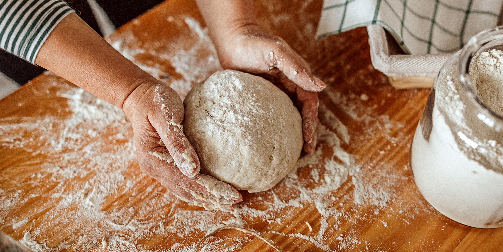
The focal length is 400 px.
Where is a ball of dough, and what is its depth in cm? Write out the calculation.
Pixel: (243, 129)
Edges: (198, 84), (286, 174)
Size in the image = sqrt((286 - 198)^2 + (174 - 84)^2) = 126 px
Physical size ≈ 17.0 cm
Distance = focal length * physical size / size in the image = 400 * 17.0 / 126 = 54.0 cm
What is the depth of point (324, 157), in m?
0.62
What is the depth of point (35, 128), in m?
0.69
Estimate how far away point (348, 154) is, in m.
0.62
